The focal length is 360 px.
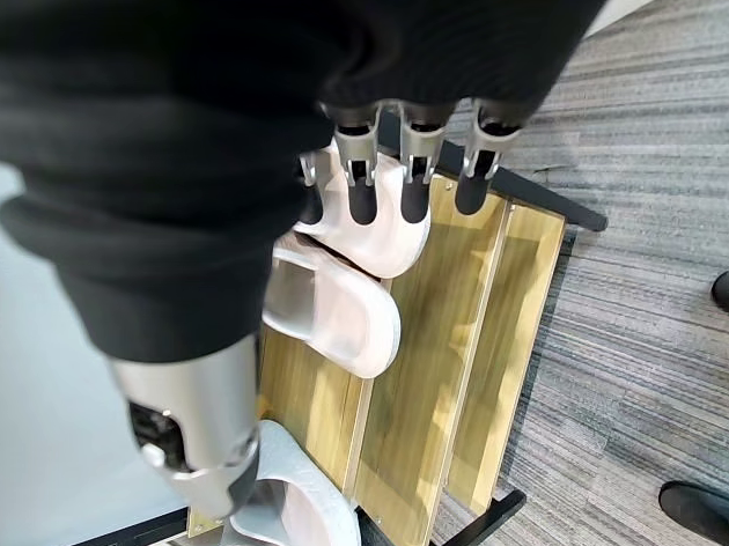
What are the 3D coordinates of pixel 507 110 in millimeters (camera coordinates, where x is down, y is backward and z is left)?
(-35, -83, -31)

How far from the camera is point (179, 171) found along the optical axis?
0.039 metres

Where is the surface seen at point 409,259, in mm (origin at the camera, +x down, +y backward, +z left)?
(-10, -268, -33)

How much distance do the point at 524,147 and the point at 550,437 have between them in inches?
19.76

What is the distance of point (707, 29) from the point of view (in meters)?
0.500

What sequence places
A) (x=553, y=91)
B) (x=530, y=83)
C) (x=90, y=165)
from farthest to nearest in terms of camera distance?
(x=553, y=91), (x=530, y=83), (x=90, y=165)

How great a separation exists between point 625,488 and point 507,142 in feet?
2.122

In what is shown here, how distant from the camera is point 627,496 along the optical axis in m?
0.529

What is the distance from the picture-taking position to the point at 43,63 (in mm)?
30

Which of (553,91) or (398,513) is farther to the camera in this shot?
(553,91)

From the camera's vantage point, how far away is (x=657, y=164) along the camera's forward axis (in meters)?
0.535

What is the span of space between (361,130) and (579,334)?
605mm

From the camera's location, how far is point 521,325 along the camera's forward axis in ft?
1.860

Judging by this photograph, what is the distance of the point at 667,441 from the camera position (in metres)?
0.503

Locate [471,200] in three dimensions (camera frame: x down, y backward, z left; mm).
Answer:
(-33, -168, -48)

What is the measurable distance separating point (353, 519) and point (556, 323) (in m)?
0.469

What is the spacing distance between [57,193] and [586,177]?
0.692 m

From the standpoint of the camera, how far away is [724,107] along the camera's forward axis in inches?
19.15

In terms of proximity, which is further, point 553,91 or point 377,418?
point 553,91

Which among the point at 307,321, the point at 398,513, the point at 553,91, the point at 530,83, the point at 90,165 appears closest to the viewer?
the point at 90,165

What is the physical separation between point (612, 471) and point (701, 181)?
0.427 metres

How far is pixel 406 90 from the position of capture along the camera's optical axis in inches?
2.59
